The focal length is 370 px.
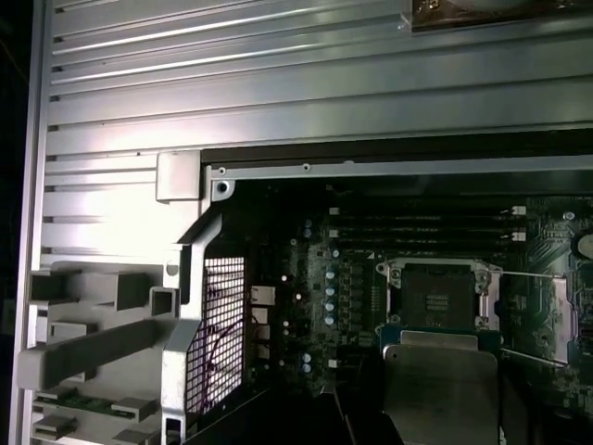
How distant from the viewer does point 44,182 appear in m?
0.412

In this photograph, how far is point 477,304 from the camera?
26.8 cm

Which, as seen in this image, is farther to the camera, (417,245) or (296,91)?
(296,91)

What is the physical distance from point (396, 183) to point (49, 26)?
17.78 inches

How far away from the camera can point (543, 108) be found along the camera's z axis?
0.887 feet

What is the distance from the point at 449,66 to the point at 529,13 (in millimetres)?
65

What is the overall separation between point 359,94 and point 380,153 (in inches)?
6.93

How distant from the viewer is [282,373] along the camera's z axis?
30.6cm

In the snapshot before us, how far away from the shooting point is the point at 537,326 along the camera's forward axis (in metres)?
0.254

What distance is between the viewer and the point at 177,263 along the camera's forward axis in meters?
0.210

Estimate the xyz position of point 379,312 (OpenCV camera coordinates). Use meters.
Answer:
(0.066, 0.065, 0.289)

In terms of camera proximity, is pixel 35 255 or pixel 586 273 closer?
pixel 586 273

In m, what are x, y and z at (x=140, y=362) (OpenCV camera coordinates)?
(-0.151, 0.129, 0.357)

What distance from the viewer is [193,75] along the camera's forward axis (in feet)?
1.212

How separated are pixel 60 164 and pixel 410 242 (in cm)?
38.4

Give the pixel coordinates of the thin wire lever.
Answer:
(537, 275)

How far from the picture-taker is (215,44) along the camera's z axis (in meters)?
0.366

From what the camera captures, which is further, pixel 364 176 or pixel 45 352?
pixel 45 352
